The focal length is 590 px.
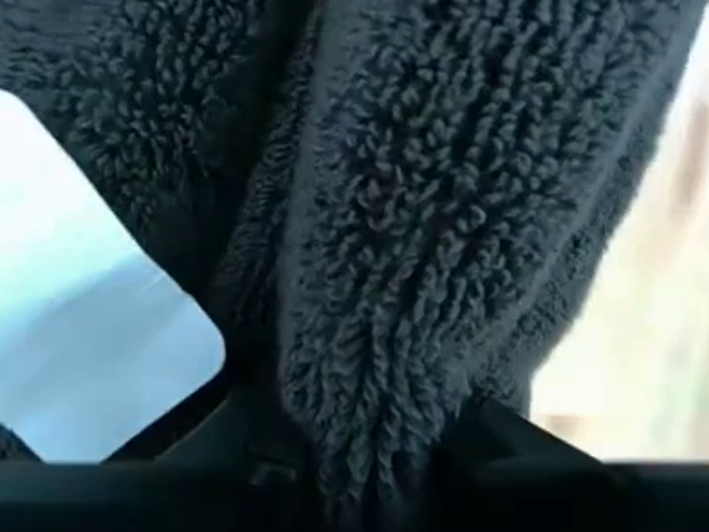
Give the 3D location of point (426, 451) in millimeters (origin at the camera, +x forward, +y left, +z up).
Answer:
(68, -8, -21)

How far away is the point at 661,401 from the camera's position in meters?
0.208

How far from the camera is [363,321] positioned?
0.076m

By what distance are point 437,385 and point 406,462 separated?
1.0 centimetres

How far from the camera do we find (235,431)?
0.064 meters

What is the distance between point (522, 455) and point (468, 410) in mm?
10

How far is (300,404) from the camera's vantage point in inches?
2.77

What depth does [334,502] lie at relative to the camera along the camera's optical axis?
0.219 feet

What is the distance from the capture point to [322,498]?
67 mm

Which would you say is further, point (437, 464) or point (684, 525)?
point (437, 464)

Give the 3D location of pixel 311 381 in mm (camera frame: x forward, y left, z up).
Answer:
(73, 6, -14)

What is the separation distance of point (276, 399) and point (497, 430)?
26mm

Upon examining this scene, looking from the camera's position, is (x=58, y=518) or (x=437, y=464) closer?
(x=58, y=518)

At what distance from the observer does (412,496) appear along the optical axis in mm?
69

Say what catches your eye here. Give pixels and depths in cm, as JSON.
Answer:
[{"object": "towel", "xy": [372, 395], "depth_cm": 7.2}]

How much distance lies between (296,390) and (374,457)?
1.2 cm

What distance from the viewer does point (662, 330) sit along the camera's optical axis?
0.200 m
